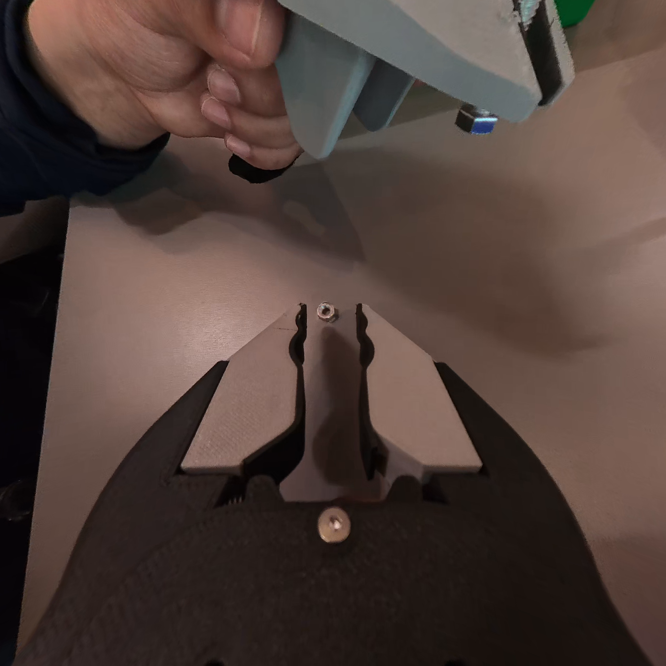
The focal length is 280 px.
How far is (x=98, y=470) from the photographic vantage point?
158 millimetres

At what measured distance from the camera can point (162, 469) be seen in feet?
0.20

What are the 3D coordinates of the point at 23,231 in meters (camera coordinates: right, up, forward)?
(-0.344, 0.113, 0.310)

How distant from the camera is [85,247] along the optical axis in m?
0.21

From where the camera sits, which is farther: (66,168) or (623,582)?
(66,168)

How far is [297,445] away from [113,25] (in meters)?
0.17

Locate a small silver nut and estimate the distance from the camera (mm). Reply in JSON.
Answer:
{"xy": [326, 312], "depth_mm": 171}

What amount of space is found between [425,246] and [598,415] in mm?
127

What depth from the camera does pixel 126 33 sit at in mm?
110

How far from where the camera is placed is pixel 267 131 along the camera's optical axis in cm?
12.9

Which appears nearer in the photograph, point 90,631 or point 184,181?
point 90,631

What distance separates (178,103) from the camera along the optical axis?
139 mm

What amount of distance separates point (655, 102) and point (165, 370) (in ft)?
1.22

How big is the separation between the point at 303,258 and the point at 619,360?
0.603ft

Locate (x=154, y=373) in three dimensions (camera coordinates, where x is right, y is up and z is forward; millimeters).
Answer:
(-110, -25, 172)

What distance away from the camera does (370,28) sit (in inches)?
2.34

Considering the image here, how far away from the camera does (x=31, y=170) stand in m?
0.20

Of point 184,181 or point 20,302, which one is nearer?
point 184,181

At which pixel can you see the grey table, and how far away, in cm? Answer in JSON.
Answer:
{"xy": [468, 324], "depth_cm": 15.9}
